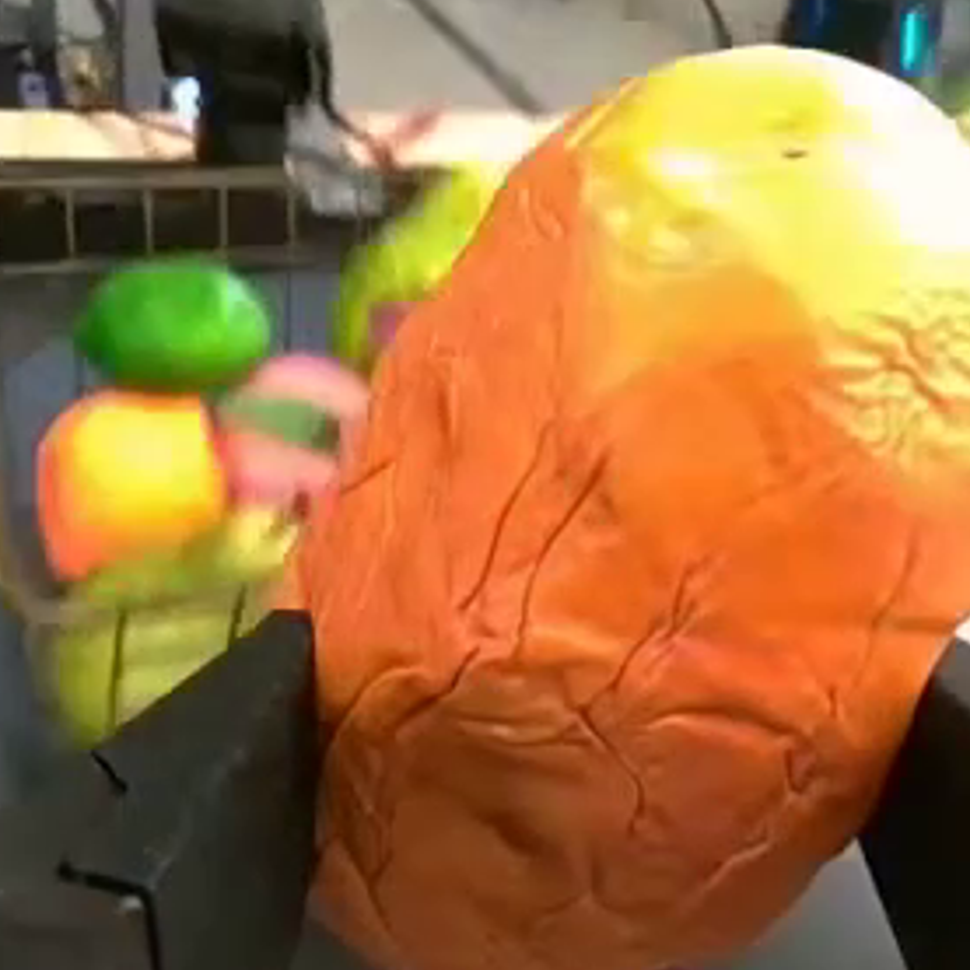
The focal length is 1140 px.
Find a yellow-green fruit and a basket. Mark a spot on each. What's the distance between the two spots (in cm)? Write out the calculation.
Yellow-green fruit: at (176, 604), depth ≈ 32.7 cm
Basket: at (12, 239), depth ≈ 59.2 cm
Gap in the image plane ≈ 22.7 cm
Depth gap = 59.2 − 32.7 = 26.5 cm
Total distance = √(gap in the image plane² + depth gap²) = √(22.7² + 26.5²) = 34.9 cm
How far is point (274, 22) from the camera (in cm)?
57.2
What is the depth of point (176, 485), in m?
0.364
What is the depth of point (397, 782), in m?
0.088
